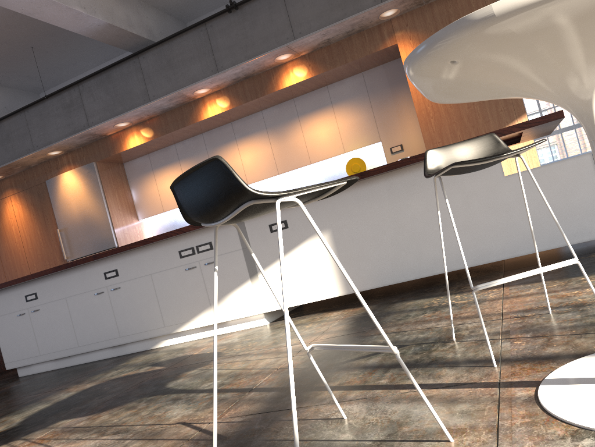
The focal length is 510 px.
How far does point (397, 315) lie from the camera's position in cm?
315

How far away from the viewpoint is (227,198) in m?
1.18

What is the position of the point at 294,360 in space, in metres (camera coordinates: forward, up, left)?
(2.69, -0.66, 0.13)

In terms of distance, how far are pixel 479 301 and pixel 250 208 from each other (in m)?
2.05

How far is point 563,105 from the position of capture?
1330 millimetres

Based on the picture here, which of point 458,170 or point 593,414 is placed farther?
point 458,170

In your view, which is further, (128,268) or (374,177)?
(128,268)

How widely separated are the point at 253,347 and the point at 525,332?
6.07 ft

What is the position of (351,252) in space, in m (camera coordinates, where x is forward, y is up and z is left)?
(3.90, -0.13, -0.24)

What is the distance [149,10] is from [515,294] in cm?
578

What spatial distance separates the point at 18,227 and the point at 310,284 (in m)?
6.01

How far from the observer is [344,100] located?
6542 millimetres

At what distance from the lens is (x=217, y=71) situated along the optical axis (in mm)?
5964

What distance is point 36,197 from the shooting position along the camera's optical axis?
7.73 meters

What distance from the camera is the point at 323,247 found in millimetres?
3978

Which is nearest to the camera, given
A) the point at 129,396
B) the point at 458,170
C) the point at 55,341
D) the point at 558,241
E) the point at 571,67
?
the point at 571,67

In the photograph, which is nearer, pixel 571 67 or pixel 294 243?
pixel 571 67

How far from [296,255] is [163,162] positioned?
14.0 feet

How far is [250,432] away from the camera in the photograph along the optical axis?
5.83 ft

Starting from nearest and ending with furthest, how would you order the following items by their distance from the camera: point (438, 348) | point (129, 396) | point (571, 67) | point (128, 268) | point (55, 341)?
1. point (571, 67)
2. point (438, 348)
3. point (129, 396)
4. point (128, 268)
5. point (55, 341)

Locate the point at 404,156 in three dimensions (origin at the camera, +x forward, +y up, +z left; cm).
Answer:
(635, 97, -104)

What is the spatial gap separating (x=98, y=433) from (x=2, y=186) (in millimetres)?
7077

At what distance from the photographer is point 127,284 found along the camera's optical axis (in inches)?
183
